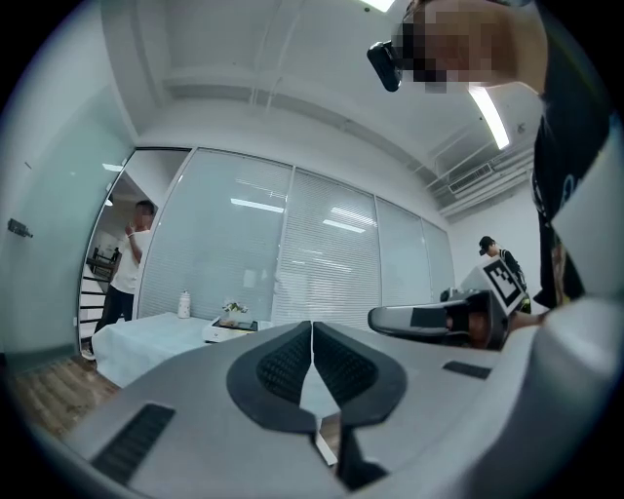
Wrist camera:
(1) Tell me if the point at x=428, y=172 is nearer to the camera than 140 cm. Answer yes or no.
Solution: No.
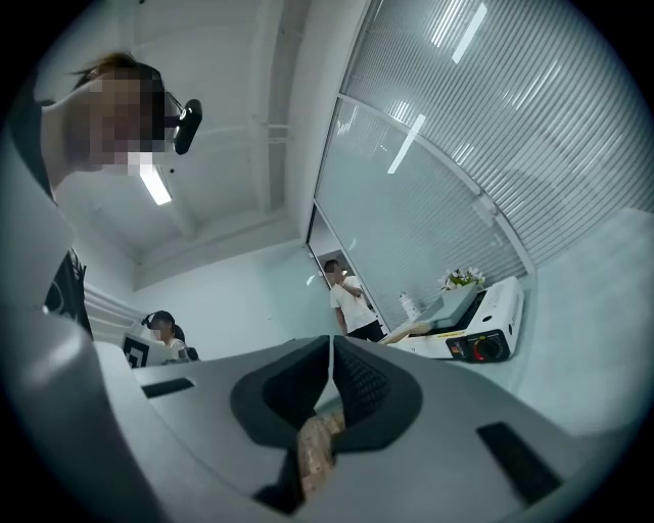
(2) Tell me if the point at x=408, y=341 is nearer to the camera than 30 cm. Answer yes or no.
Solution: No.
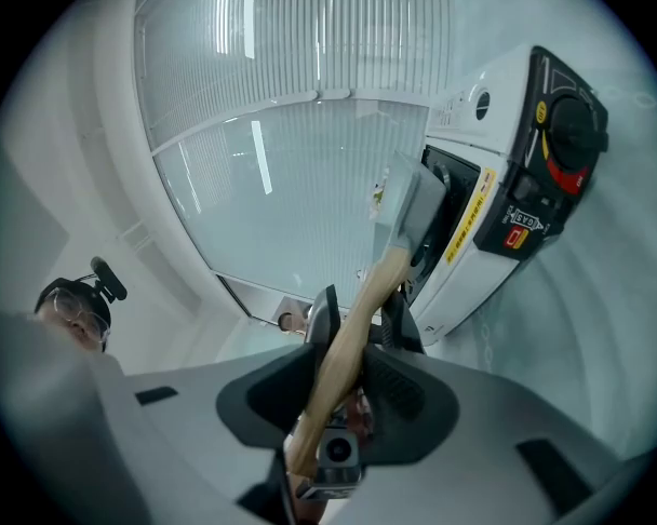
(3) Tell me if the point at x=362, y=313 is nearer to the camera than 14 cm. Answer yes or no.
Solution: Yes.
